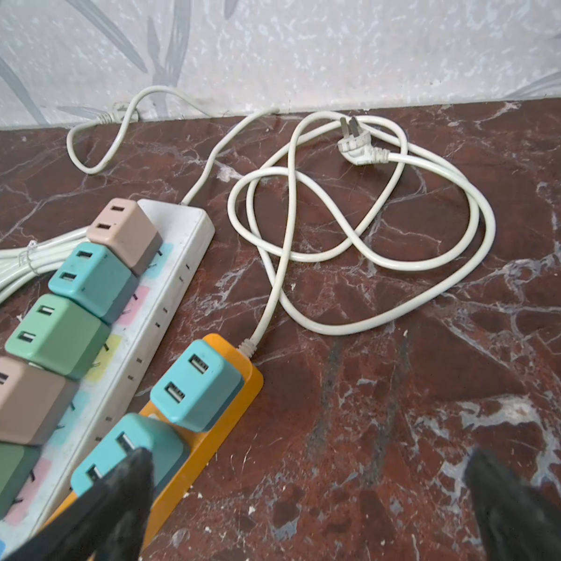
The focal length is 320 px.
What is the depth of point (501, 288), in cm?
26.1
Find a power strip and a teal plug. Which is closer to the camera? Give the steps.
Power strip: pixel (110, 382), depth ≈ 23.4 cm
Teal plug: pixel (191, 394), depth ≈ 17.3 cm
Comparison: 17.3 < 23.4
Closer to the camera: teal plug
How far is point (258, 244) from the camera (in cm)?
29.7
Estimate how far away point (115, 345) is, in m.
0.247
